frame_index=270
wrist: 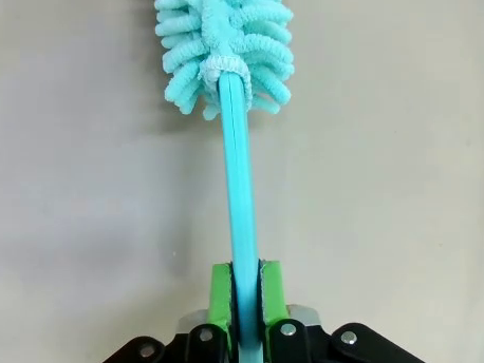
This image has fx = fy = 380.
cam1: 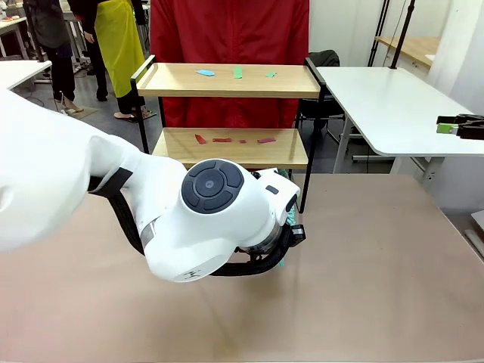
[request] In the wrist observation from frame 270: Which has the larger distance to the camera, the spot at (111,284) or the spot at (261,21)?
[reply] Comparing the spot at (111,284) with the spot at (261,21), the object at greater depth is the spot at (111,284).
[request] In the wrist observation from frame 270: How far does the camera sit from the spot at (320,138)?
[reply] The camera is separated from the spot at (320,138) by 26.6 cm.
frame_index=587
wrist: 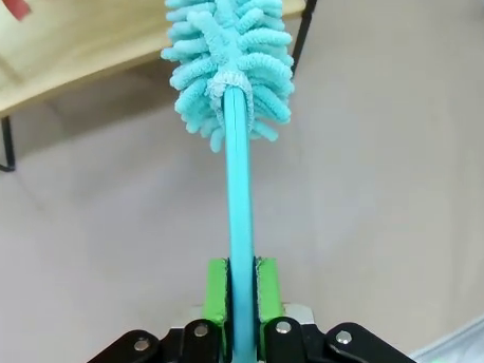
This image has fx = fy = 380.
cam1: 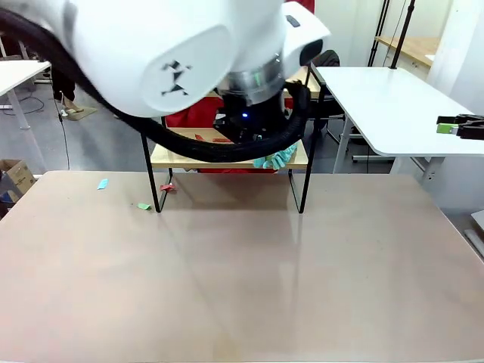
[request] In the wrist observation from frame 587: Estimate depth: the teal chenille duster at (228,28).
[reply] Along the camera's viewing axis, the teal chenille duster at (228,28) is 15.3 cm out.
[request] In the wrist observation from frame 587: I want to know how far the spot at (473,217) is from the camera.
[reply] The estimated depth of the spot at (473,217) from the camera is 46.9 cm.
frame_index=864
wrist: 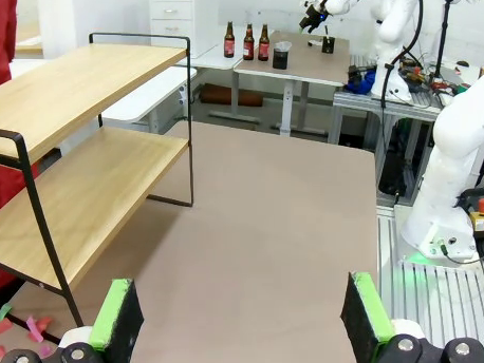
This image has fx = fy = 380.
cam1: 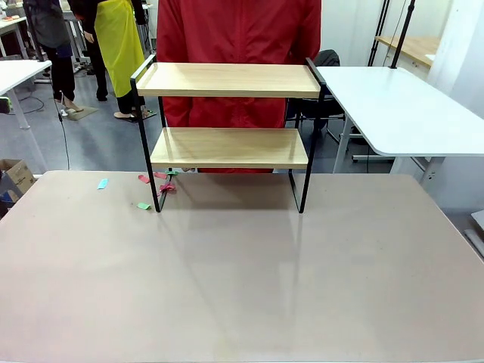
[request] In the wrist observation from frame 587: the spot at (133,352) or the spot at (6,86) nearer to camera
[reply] Of the spot at (133,352) and the spot at (6,86), the lower depth value goes to the spot at (133,352).
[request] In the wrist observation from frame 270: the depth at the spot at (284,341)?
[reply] In camera coordinates, the spot at (284,341) has a depth of 9.9 cm.
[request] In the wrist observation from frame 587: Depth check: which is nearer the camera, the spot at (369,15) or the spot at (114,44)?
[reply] Of the spot at (369,15) and the spot at (114,44), the camera is closer to the spot at (114,44).
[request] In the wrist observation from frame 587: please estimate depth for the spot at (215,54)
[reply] Looking through the camera, the spot at (215,54) is about 15.0 cm away.
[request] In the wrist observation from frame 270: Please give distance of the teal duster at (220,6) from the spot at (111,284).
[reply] In the real scene, the teal duster at (220,6) and the spot at (111,284) are separated by 15.8 cm, point to point.
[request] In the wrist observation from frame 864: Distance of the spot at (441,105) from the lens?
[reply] In camera coordinates, the spot at (441,105) has a depth of 185.6 cm.
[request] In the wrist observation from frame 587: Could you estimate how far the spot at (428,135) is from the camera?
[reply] The distance between the camera and the spot at (428,135) comes out to 48.6 cm.
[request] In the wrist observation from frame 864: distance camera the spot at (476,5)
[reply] The depth of the spot at (476,5) is 276.0 cm.
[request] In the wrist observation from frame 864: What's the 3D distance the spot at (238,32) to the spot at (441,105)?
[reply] distance from the spot at (238,32) to the spot at (441,105) is roughly 127.2 cm
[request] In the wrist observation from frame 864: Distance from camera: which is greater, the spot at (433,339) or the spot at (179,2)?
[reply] From the camera's viewpoint, the farther of the spot at (433,339) and the spot at (179,2) is the spot at (179,2).
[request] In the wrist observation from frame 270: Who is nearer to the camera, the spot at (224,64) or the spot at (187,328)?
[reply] In the comparison between the spot at (224,64) and the spot at (187,328), the closer to the camera is the spot at (187,328).
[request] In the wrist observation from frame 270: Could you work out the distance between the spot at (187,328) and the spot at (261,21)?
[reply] The segment joining the spot at (187,328) and the spot at (261,21) has a length of 12.4 cm.
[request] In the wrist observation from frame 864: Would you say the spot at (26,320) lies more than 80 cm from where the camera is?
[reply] no
